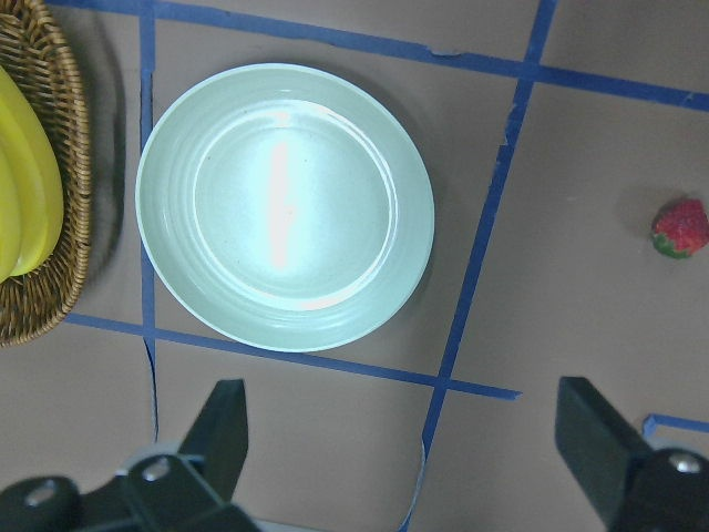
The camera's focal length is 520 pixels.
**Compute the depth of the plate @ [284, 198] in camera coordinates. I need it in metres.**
0.357 m.

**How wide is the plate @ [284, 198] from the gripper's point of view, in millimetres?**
195 mm.

